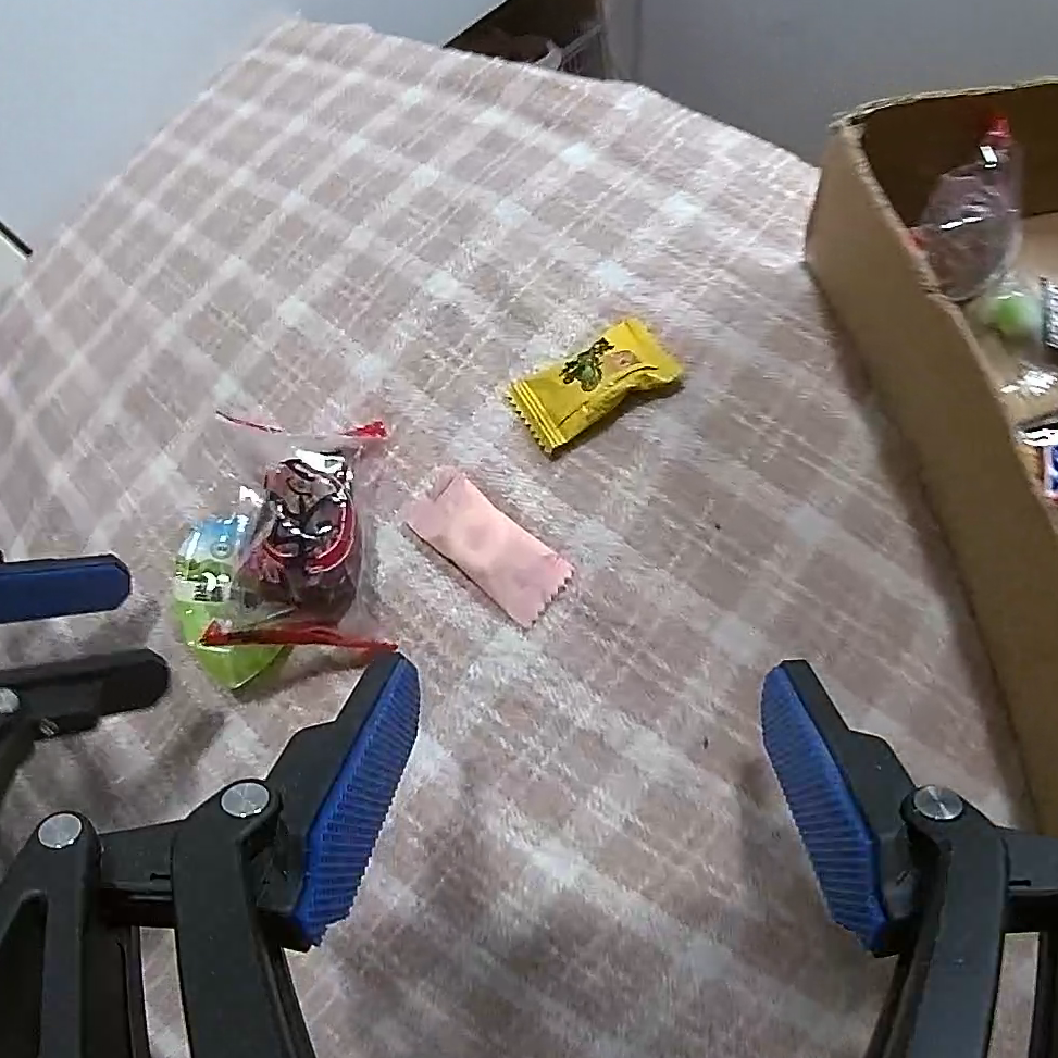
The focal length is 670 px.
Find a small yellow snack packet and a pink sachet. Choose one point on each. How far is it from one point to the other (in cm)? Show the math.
Small yellow snack packet: pixel (559, 400), depth ≈ 19.8 cm
Pink sachet: pixel (457, 519), depth ≈ 19.2 cm
Offset in the image plane ≈ 4.6 cm
Depth offset = 19.8 - 19.2 = 0.6 cm
Total distance = sqrt(offset in the image plane^2 + depth offset^2) = sqrt(4.6^2 + 0.6^2) = 4.6 cm
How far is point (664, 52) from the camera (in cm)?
66.2
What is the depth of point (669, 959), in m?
0.15
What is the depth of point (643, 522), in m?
0.19
